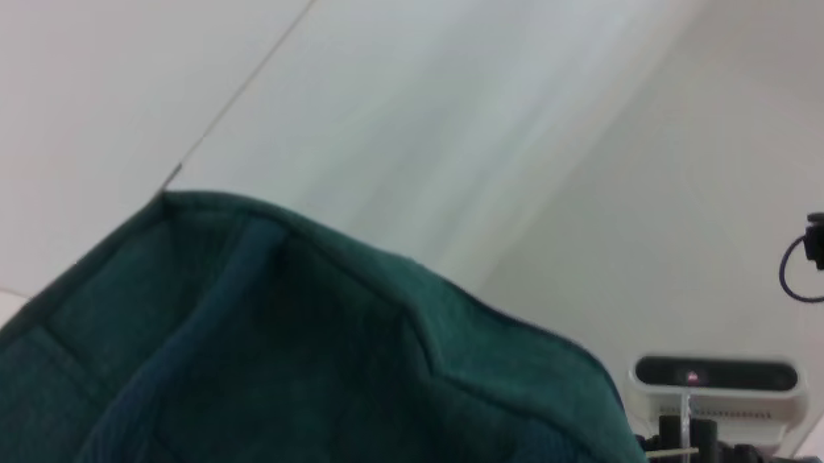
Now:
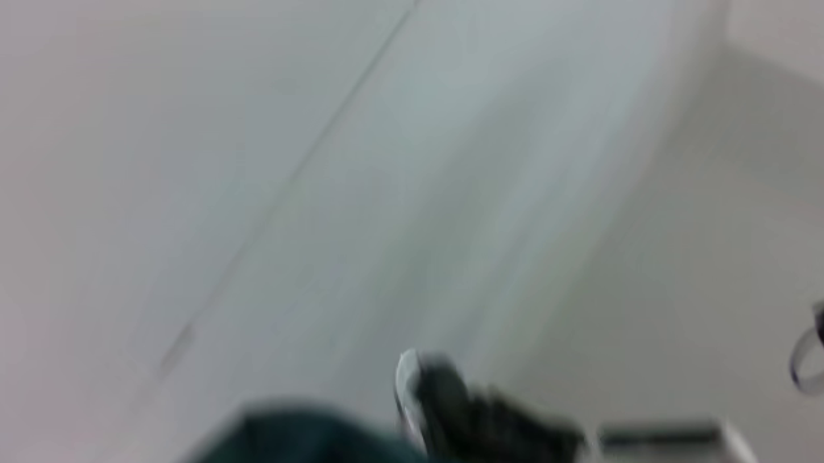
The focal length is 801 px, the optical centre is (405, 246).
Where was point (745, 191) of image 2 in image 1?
[754, 103]
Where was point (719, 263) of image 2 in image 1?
[716, 174]
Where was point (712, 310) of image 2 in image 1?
[703, 221]
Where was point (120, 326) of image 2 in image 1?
[104, 165]
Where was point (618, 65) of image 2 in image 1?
out of view
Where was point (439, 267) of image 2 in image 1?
[437, 147]
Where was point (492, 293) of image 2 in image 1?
[487, 182]
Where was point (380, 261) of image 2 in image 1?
[378, 133]
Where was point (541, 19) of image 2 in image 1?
out of view
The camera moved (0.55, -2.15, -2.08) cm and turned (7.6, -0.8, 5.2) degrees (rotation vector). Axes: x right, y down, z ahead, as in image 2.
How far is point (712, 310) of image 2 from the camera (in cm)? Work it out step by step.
Same point in image 1: (703, 221)
Lens distortion: small
Corrected for the turn = (703, 221) rotated by (-7.6, 0.8, -5.2) degrees = (718, 300)
Disparity in y = 300 − 310 = -10 px
Pixels from centre = 300 − 246 = 54 px
Depth = (focal length × move down − pixels from centre × move ahead) ÷ disparity = (801 × (-2.15) − 54 × (-2.08)) ÷ (-10) = (-1722.15 − (-112.32)) ÷ (-10) = -1609.83 ÷ (-10) = 161.0 cm
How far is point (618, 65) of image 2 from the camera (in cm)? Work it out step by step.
Same point in image 1: out of view, so can't triangulate
Depth ≈ 121.3 cm
